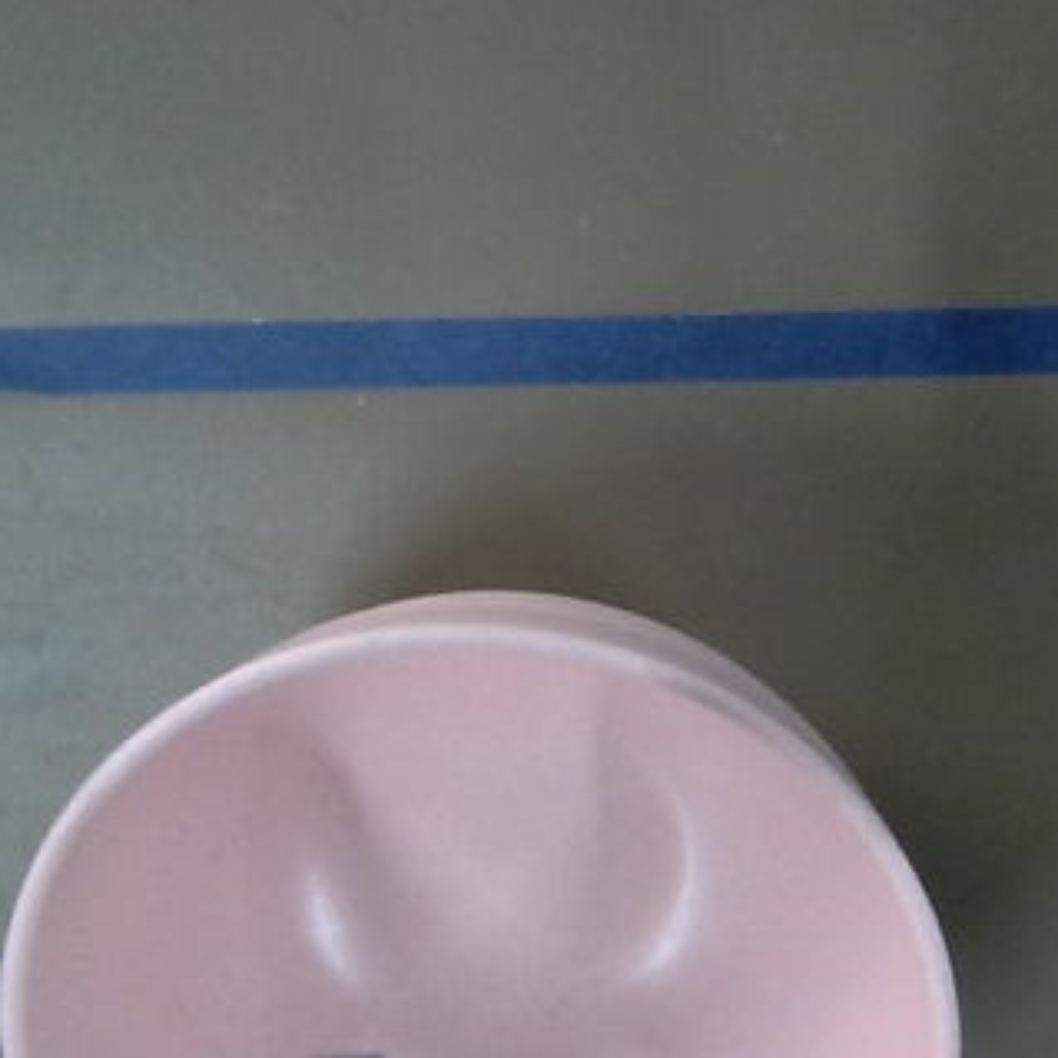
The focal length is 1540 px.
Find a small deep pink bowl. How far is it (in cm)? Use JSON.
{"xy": [512, 844], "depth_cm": 24.2}
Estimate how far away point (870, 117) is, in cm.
20.9
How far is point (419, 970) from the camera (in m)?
0.250
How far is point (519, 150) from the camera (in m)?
0.210
